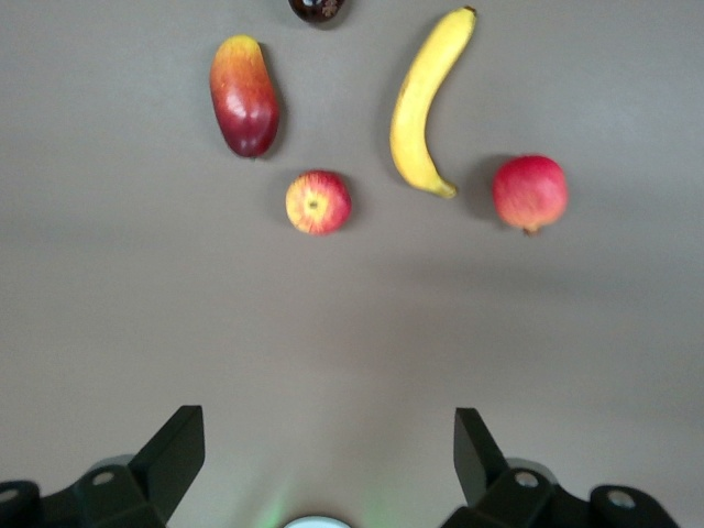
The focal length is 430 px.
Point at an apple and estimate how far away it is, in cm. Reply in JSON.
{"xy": [319, 202], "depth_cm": 45.5}
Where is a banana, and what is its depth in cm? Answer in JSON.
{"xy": [443, 46], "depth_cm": 42.2}
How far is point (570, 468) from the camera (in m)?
0.618
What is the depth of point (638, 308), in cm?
53.6
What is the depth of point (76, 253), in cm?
54.9
